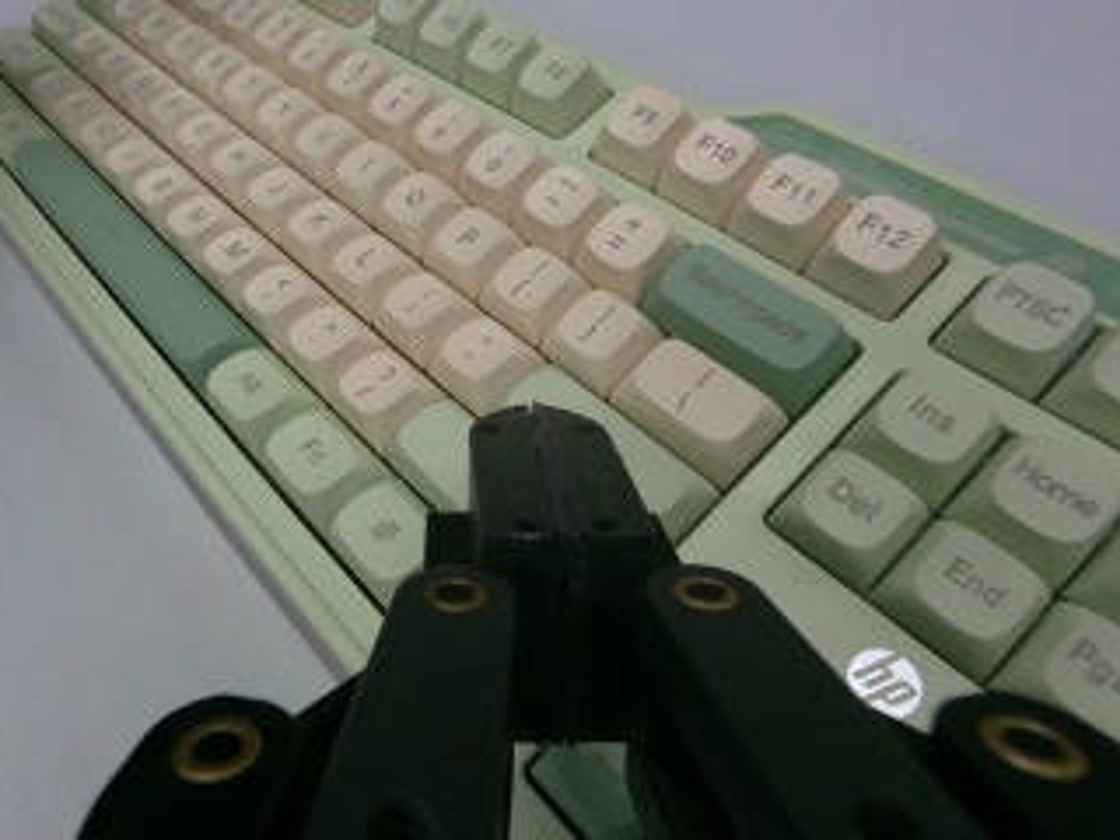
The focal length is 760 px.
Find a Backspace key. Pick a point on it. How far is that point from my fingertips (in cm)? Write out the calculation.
Where the fingertips would meet: pixel (524, 463), depth ≈ 11.2 cm
Backspace key: pixel (747, 323), depth ≈ 13.7 cm
Ahead = object depth - fingertip depth = 13.7 - 11.2 = 2.5 cm
Right of the fingertips ≈ 4.2 cm
Down from the fingertips ≈ -2.4 cm
Straight-line distance = √(ahead² + right² + down²) = √(2.5² + 4.2² + (-2.4)²) = 5.4 cm
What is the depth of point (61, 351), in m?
0.213
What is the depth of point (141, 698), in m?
0.155
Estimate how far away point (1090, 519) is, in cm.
10.8
